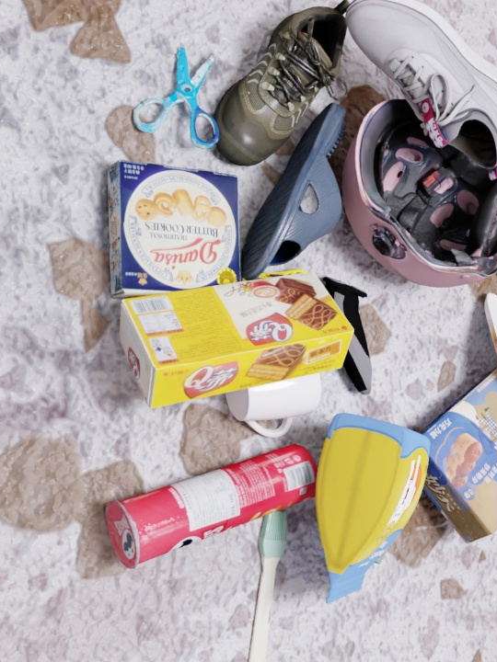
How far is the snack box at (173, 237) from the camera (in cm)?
93.8
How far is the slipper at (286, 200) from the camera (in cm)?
101.3
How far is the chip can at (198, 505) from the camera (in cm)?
92.8
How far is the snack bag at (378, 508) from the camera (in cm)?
99.0
